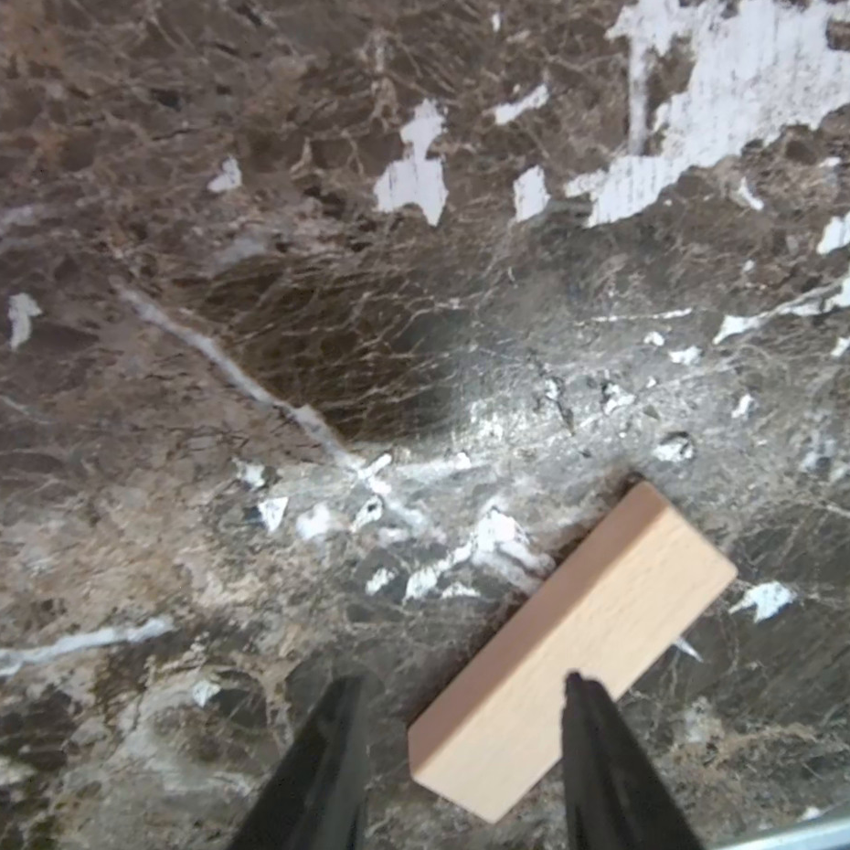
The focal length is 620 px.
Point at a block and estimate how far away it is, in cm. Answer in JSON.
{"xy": [642, 575], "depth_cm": 14.4}
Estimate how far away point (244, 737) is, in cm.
15.6
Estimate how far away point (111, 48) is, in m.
0.108
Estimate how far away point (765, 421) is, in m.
0.154
